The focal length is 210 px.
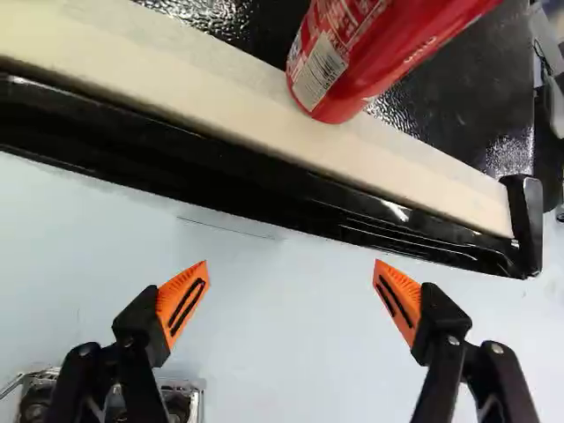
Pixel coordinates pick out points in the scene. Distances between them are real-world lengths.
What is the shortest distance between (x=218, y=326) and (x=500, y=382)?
0.939m

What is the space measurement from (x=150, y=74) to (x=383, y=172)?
152 millimetres

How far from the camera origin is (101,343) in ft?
2.335

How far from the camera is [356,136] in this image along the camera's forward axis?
0.146 metres

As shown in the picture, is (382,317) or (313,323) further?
(382,317)

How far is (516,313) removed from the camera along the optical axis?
1587 millimetres

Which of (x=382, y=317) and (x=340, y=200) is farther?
(x=382, y=317)

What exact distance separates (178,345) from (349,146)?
96.3 centimetres

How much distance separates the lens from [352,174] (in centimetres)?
14.4

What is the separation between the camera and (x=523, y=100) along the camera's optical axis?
232mm

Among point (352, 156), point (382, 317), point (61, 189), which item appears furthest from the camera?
point (382, 317)

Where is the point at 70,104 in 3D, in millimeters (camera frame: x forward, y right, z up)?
(98, -106, 56)

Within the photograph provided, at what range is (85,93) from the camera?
10.0 cm

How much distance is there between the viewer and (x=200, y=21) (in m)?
0.117

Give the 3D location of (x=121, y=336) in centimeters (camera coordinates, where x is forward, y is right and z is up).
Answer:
(10.1, -8.3, -5.7)

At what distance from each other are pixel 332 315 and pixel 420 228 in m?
0.984

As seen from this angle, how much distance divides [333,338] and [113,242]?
1.024m

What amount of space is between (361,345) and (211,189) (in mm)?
1230

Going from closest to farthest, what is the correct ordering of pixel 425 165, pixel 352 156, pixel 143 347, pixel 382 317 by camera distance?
1. pixel 143 347
2. pixel 352 156
3. pixel 425 165
4. pixel 382 317

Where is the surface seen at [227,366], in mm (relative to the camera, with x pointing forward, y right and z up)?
(863, -260, -608)

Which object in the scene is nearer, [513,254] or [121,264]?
[513,254]

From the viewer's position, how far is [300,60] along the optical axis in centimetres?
10.8

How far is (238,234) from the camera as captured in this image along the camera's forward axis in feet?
2.925
